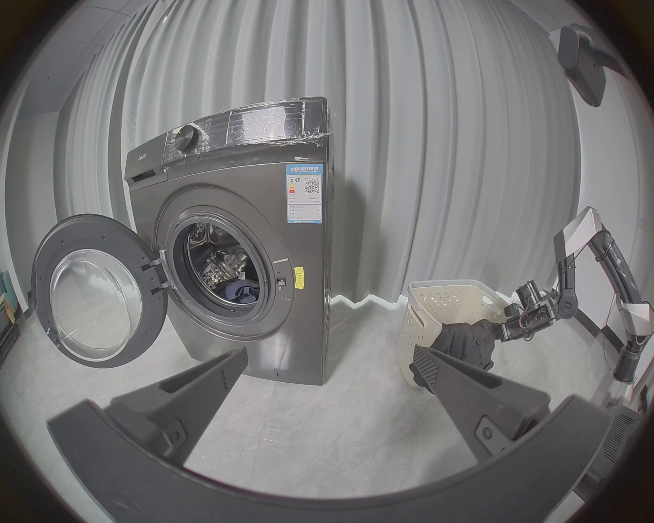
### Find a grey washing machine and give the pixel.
259,232

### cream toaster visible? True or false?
False.

